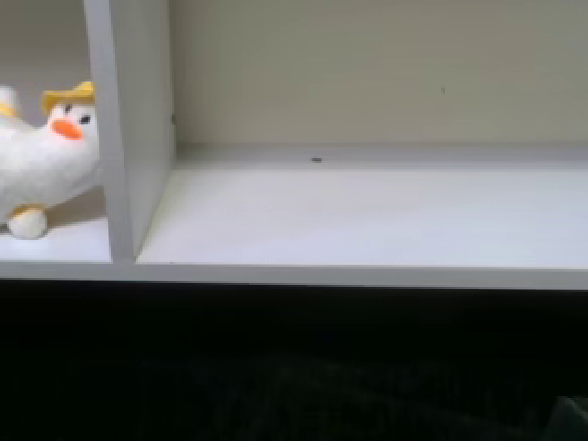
Going by depth from the camera, is the upright divider at 126,72 the nearer one relative to the surface at 574,199? -> yes
How far back from the surface at 474,232 is the surface at 481,25 along the optical axis? (Unit: cm) Round it. Spell it out. -> eleven centimetres
Checking: how far is the surface at 259,142 from my camera right now? (Unit: cm) Round it. Spell it out. -> fifty centimetres
Estimate the camera's range to the surface at 515,25. (Unit: cm) Round it. Spell it out. -> forty-eight centimetres
Camera distance of the surface at 334,336? (Unit: cm) Round it. Spell it out. -> forty-one centimetres
Could you work out the distance between the surface at 334,336 and the upright divider at 126,72? (Unit: cm) Round it. Spell it out. -> twenty-two centimetres
